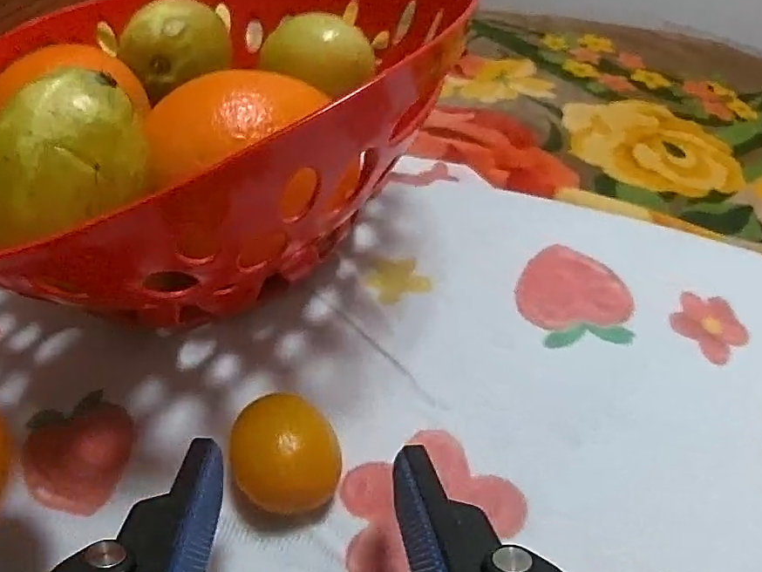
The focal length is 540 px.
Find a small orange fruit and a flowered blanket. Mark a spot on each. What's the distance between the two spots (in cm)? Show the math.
Small orange fruit: pixel (285, 452), depth ≈ 13.8 cm
Flowered blanket: pixel (670, 129), depth ≈ 69.5 cm
Gap across the image ≈ 69.2 cm
Depth gap = 69.5 − 13.8 = 55.7 cm
Straight-line distance = √(gap across the image² + depth gap²) = √(69.2² + 55.7²) = 88.8 cm
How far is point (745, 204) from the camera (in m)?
0.558
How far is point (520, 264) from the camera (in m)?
0.202
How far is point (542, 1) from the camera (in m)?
1.529
